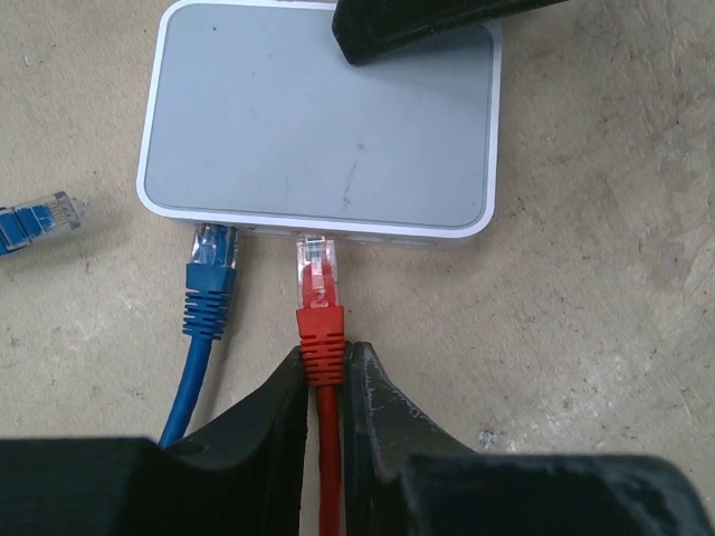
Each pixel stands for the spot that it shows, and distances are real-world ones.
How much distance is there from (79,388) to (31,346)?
2.2 cm

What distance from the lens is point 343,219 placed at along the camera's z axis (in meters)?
0.14

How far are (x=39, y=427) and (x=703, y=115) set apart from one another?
241 millimetres

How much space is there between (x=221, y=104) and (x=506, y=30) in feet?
0.33

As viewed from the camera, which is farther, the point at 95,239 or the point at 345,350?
the point at 95,239

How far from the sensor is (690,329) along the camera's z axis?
0.491 feet

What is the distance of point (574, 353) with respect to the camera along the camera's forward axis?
15.0 centimetres

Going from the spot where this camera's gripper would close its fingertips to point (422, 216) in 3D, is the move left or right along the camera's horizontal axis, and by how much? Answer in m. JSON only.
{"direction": "right", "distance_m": 0.026}

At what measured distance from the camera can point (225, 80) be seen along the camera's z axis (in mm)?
142

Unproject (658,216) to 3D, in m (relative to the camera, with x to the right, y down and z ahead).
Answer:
(0.098, -0.017, 0.155)

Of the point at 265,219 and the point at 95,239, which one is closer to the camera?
the point at 265,219

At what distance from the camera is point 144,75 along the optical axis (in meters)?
0.17

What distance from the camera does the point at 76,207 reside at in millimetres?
163

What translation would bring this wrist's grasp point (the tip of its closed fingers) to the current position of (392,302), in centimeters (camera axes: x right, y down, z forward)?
(1.8, -1.5, 0.6)

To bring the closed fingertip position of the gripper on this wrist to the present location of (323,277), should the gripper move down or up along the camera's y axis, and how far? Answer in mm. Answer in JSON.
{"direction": "up", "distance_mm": 23}

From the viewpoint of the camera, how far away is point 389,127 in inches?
5.52

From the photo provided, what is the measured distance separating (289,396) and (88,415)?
89 mm

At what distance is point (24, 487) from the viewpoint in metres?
0.03

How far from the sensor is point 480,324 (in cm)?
15.2

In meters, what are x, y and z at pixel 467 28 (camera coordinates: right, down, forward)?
(0.033, -0.071, 0.143)

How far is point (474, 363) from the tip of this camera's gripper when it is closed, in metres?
0.04

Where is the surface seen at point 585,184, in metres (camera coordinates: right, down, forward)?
(0.075, -0.027, 0.157)

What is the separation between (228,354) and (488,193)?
9.4 centimetres

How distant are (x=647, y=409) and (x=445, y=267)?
76mm
